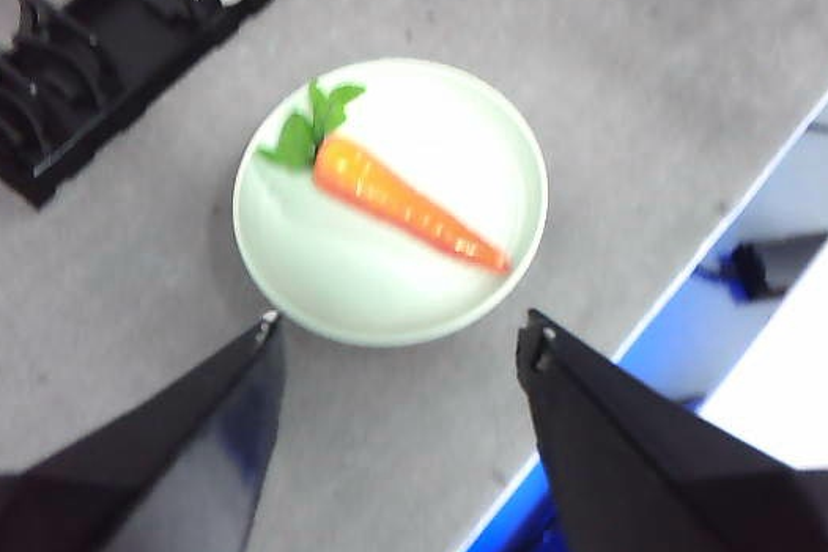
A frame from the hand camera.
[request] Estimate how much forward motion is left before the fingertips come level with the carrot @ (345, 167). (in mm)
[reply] 326 mm.
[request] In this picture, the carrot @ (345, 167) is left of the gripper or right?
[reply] Left.
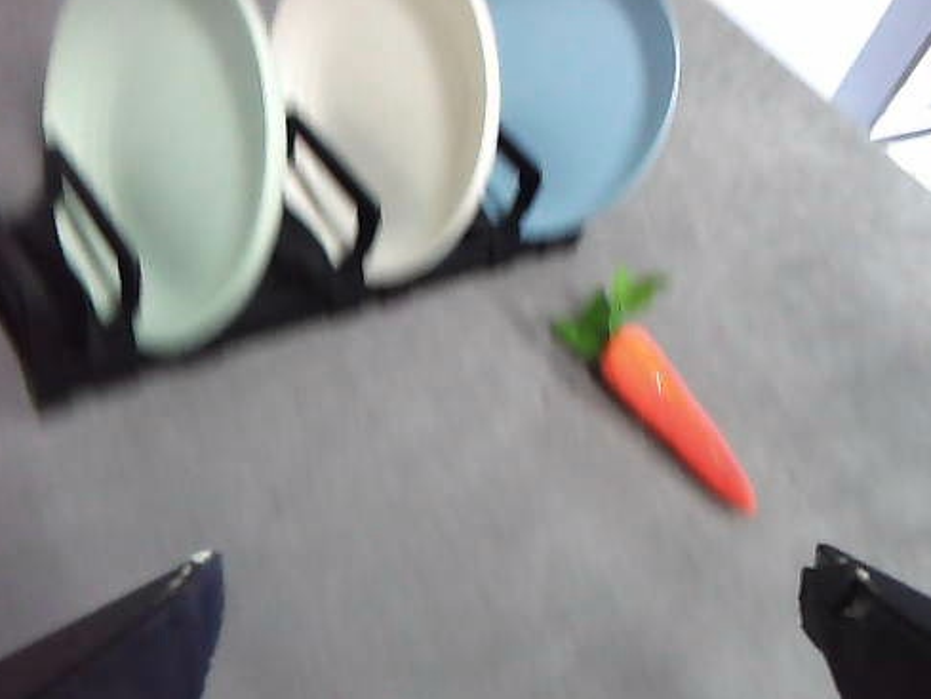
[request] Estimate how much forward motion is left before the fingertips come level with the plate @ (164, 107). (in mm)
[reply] 390 mm.
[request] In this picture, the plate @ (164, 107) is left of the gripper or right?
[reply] Left.
